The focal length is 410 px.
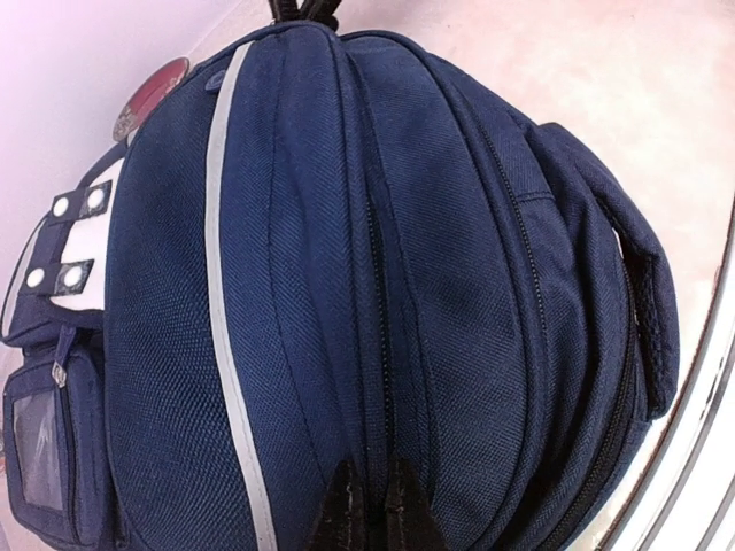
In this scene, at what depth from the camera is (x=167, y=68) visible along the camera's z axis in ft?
1.70

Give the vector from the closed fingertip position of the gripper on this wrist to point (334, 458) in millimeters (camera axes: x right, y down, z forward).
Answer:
(-10, -5, 1)

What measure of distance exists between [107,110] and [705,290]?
2.409 ft

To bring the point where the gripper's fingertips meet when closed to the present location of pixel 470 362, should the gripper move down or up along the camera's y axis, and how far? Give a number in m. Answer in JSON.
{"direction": "up", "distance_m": 0.027}

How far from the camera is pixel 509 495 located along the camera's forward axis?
10.1 cm

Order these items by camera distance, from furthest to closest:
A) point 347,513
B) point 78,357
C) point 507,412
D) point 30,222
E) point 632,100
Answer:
point 30,222 > point 632,100 > point 78,357 > point 507,412 > point 347,513

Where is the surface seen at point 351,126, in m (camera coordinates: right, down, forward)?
(-0.005, -0.045, 0.117)

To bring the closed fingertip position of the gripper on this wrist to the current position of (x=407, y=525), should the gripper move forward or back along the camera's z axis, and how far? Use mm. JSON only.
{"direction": "back", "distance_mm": 29}

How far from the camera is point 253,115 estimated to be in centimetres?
13.0

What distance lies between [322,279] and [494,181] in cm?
6.2

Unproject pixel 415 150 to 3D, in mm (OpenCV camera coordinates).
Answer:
(15, -42, 130)

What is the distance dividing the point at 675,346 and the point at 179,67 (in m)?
0.64

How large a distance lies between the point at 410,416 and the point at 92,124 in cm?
65.5

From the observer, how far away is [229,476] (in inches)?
4.04

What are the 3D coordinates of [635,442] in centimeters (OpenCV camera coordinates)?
(10.3, 6.4, 12.4)

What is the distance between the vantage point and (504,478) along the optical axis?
101 millimetres

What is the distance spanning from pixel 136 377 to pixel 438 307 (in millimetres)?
107

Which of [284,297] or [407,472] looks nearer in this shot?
[407,472]

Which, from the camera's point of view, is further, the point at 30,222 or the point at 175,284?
the point at 30,222

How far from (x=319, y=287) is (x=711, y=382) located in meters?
0.18

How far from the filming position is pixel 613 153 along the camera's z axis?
0.20m

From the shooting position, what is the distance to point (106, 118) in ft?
1.70

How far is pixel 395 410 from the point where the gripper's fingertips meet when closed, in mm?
19

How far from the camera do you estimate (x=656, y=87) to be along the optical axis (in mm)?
206

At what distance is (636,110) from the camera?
0.679 ft

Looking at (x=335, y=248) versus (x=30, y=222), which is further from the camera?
(x=30, y=222)

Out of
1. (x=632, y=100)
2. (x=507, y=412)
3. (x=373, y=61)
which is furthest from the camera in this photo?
(x=632, y=100)
